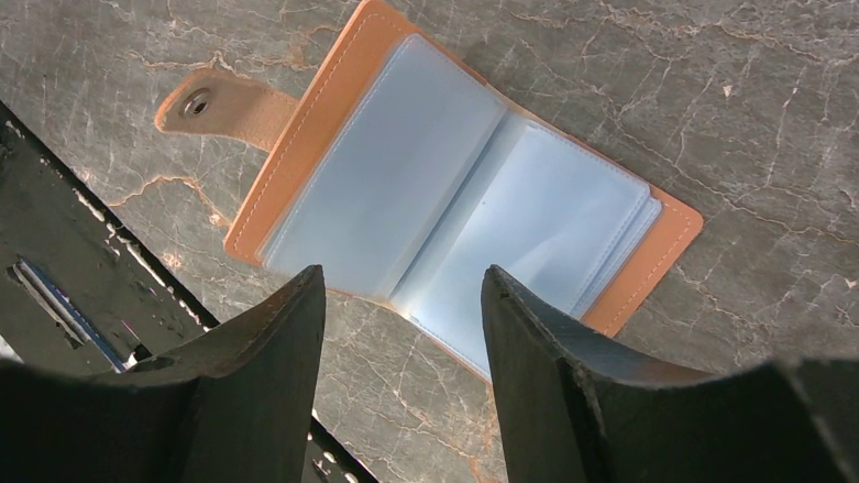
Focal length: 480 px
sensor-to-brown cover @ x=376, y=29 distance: 15.0 centimeters.
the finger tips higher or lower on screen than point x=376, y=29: Lower.
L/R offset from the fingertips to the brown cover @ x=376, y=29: Left 0.8 centimeters.
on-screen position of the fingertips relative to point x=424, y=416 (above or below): Above.
